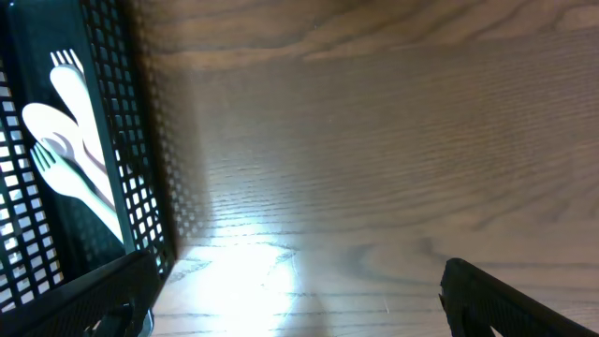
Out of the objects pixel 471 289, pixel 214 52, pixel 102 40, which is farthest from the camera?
pixel 214 52

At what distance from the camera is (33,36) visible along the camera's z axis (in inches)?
10.30

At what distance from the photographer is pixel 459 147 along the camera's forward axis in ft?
0.927

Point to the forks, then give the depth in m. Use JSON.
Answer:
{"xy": [65, 178], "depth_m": 0.259}

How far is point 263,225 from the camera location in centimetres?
29.8

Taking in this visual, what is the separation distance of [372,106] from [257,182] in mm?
128

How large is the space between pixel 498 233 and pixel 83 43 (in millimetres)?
376

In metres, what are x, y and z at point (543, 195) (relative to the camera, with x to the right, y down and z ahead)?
(0.238, 0.027, 0.290)

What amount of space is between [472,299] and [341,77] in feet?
0.742

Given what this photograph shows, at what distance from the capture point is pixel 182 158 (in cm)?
28.7

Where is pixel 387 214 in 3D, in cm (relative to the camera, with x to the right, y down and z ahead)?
(8.9, 4.6, 29.5)

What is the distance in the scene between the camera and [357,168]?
287 millimetres

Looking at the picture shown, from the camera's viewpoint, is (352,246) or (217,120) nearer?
(217,120)

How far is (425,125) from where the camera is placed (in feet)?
0.917

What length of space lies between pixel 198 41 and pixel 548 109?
32.4 centimetres

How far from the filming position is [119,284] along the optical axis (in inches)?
3.11

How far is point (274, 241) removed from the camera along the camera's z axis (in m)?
0.301

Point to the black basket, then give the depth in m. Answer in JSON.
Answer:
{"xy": [140, 187], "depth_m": 0.244}
